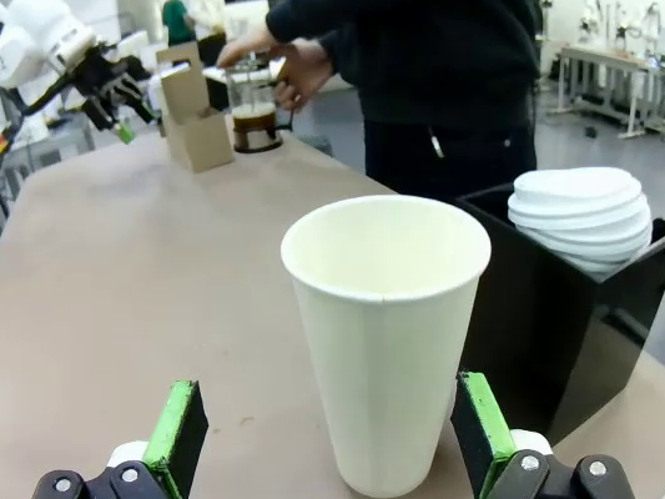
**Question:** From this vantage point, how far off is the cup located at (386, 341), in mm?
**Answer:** About 168 millimeters.

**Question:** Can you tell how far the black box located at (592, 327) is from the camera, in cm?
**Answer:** Somewhere near 20.4 centimeters.

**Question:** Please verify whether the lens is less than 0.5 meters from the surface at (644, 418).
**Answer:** Yes

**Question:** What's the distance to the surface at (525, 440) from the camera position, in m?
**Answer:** Around 0.097 meters.

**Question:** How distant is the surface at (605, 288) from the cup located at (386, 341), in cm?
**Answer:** About 11.8 centimeters apart.

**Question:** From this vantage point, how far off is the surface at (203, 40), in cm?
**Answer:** The surface at (203, 40) sits about 403.2 centimeters away.

